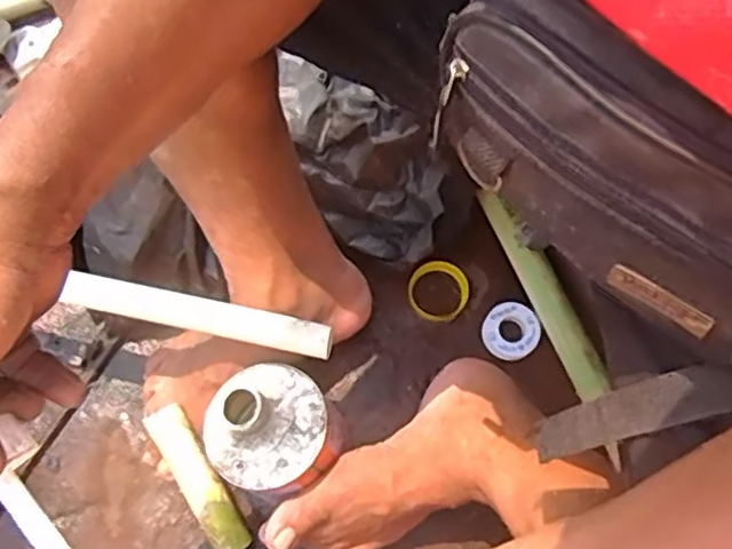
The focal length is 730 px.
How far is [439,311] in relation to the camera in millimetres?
704

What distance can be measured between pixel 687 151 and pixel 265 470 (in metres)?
0.407

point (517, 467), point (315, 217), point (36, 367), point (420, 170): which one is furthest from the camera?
point (420, 170)

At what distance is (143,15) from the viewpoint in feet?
1.012

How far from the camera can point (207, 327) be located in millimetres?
578

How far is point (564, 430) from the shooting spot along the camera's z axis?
0.390 meters

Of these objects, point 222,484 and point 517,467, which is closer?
point 517,467

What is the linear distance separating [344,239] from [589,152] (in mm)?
409

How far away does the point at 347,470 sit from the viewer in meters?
0.584

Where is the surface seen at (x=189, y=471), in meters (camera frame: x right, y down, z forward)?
(-0.148, 0.165, 0.607)

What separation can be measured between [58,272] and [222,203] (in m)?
0.201

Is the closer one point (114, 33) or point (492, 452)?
point (114, 33)

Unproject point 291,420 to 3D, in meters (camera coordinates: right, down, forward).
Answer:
(-0.059, 0.115, 0.574)

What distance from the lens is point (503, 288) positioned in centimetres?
69.7

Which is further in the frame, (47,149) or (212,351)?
(212,351)

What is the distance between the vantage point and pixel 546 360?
668mm

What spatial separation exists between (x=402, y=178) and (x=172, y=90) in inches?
13.79

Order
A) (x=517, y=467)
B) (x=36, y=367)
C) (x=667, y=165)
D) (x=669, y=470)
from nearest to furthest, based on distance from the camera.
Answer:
(x=667, y=165)
(x=669, y=470)
(x=36, y=367)
(x=517, y=467)

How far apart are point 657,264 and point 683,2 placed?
111 mm

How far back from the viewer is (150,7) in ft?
1.011

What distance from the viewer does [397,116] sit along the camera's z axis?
663 mm

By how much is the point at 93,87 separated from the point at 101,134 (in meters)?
0.021

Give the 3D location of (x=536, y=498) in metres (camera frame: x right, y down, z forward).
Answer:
(0.115, 0.150, 0.488)
